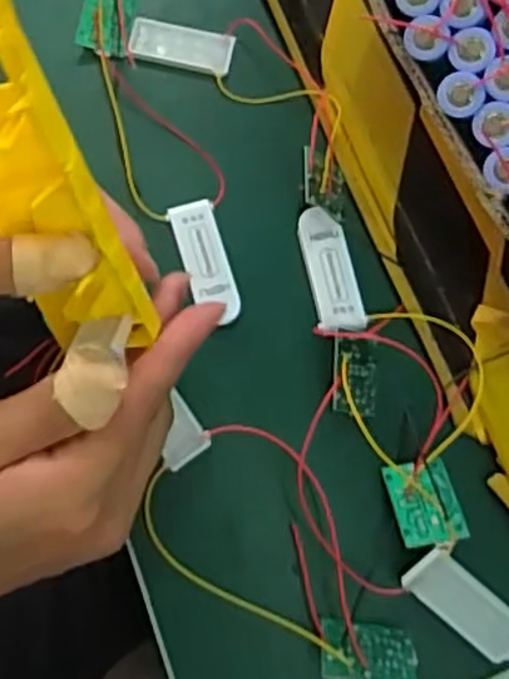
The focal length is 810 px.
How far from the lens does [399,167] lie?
0.378 metres

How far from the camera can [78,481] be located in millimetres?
272

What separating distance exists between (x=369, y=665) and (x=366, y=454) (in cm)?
7.8

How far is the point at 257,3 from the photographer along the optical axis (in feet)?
1.302

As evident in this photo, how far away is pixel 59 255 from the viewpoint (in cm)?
27.3

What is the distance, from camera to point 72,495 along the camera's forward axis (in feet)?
0.889

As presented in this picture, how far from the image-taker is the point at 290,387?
0.365 metres

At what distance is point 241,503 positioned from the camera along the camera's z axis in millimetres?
362

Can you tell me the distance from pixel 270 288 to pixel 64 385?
135 mm

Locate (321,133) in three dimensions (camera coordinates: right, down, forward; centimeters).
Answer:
(3.2, -10.0, 38.3)

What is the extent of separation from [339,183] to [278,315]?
0.224 ft

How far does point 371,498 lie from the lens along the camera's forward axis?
365 millimetres

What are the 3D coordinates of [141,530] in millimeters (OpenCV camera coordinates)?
(-48, 76, 350)

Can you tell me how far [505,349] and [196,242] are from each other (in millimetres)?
142

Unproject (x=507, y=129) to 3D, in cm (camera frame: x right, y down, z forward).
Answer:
(9.7, -8.1, 31.1)

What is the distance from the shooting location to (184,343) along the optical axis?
0.297m

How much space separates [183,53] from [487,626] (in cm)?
28.1
